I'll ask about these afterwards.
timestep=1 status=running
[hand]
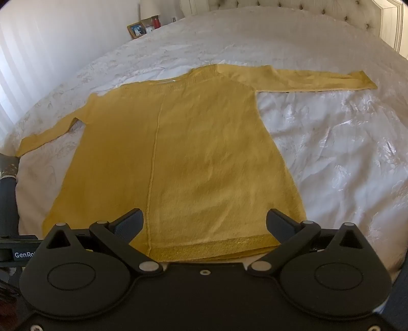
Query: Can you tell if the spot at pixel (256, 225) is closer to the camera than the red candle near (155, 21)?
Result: yes
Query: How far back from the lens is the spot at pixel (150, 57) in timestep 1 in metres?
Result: The photo places the spot at pixel (150, 57) in timestep 1 at a depth of 0.614 meters.
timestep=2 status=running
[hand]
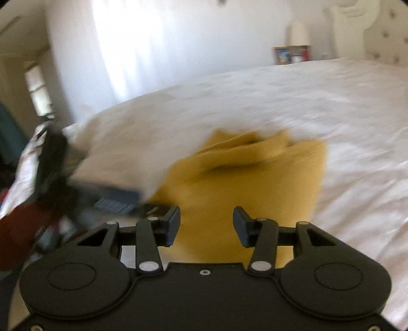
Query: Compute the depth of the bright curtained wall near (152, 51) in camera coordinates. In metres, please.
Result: The bright curtained wall near (152, 51) has a depth from the camera of 1.118 meters.
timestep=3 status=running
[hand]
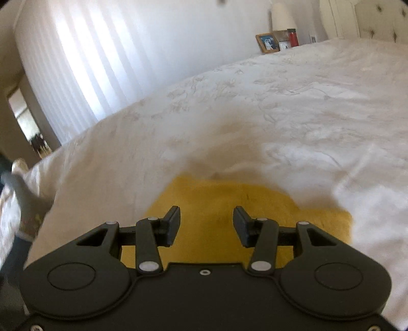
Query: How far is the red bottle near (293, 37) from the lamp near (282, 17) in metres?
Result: The actual distance between the red bottle near (293, 37) and the lamp near (282, 17) is close to 0.228 meters.
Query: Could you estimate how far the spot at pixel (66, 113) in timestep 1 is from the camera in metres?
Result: From where the picture was taken, the spot at pixel (66, 113) in timestep 1 is about 0.465 meters away.
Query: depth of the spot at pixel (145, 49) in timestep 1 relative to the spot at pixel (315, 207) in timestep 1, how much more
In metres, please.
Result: From the viewpoint, the spot at pixel (145, 49) in timestep 1 is farther than the spot at pixel (315, 207) in timestep 1 by approximately 0.509 meters.
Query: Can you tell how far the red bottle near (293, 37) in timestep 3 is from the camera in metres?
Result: The depth of the red bottle near (293, 37) in timestep 3 is 0.909 meters.
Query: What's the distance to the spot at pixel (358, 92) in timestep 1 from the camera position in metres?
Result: The distance between the lens and the spot at pixel (358, 92) in timestep 1 is 0.333 meters.
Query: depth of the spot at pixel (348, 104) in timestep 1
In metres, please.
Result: Measured from the camera, the spot at pixel (348, 104) in timestep 1 is 0.308 meters away.
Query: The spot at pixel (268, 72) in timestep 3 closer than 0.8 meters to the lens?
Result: yes
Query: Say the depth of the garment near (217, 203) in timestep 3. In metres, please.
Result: The z-distance from the camera to the garment near (217, 203) in timestep 3 is 0.186 meters.
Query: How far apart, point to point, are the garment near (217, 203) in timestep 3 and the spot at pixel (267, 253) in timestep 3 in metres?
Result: The segment joining the garment near (217, 203) in timestep 3 and the spot at pixel (267, 253) in timestep 3 has a length of 0.123 meters.
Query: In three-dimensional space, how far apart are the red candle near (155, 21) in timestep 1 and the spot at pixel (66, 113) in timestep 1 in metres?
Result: Measured point to point, the red candle near (155, 21) in timestep 1 and the spot at pixel (66, 113) in timestep 1 are 1.271 meters apart.
